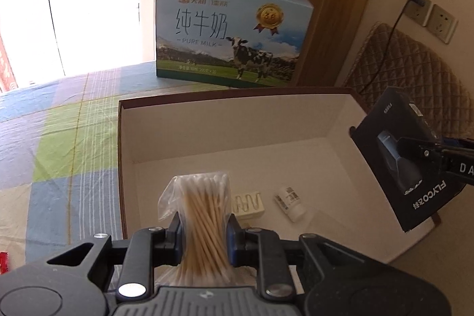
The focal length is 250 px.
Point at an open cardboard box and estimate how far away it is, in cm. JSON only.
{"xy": [245, 122], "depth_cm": 34.7}
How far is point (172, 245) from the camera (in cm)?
10.2
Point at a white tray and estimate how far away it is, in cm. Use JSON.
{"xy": [249, 206], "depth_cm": 28.7}
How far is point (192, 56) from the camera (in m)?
0.461
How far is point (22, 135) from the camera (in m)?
0.377
